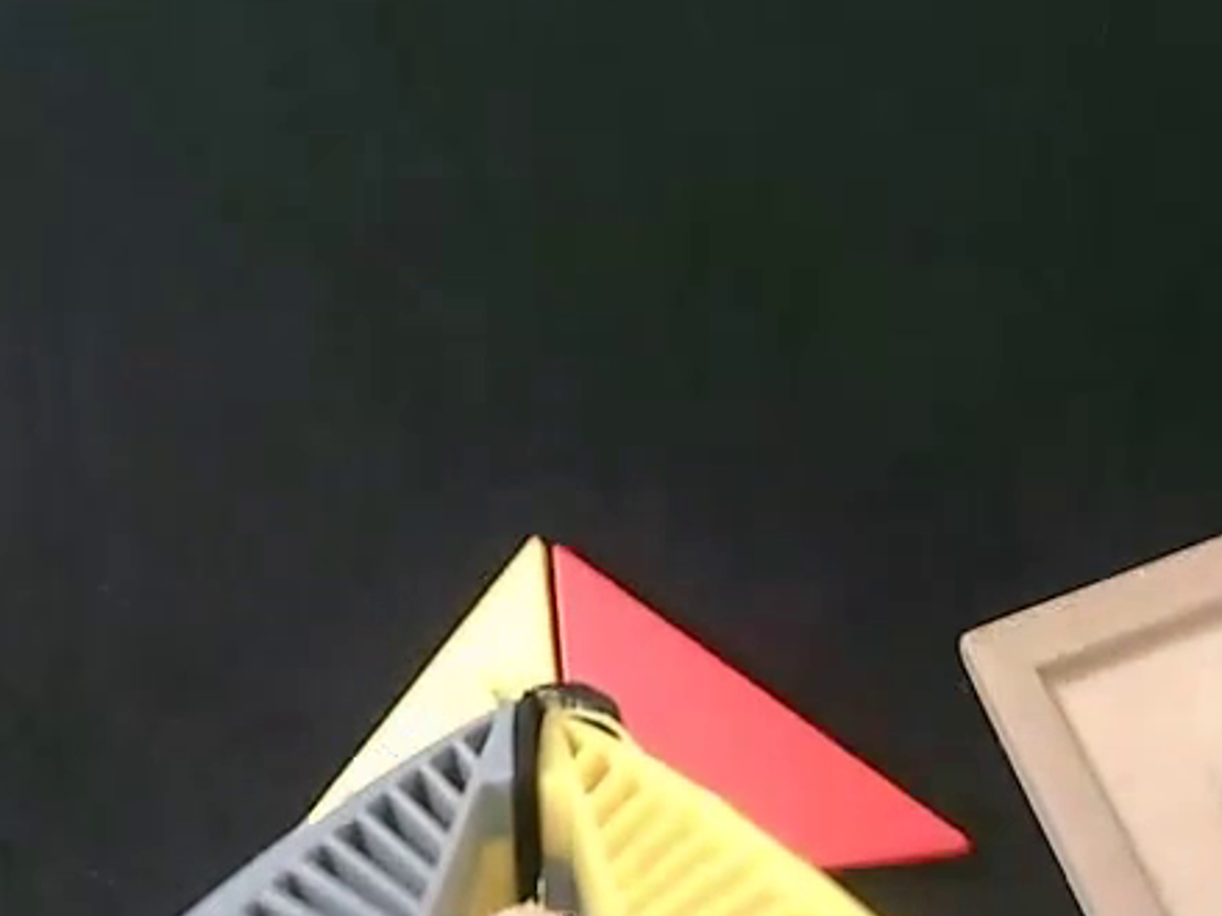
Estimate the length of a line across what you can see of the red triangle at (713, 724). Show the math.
Actual size: about 7.5 cm
Edges: (558, 613), (899, 858)
Apparent size = sqrt((899 - 558)^2 + (858 - 613)^2) = 420 px
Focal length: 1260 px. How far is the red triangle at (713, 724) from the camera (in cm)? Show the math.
Distance from the camera = focal length * actual size / apparent size = 1260 * 7.5 / 420 = 22.5 cm
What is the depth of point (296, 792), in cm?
24.5
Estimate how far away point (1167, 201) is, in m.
0.244
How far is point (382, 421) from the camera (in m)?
0.270
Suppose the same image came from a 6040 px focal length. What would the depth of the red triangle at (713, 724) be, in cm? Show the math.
Distance from the camera = focal length * actual size / apparent size = 6040 * 7.5 / 420 = 107.9 cm
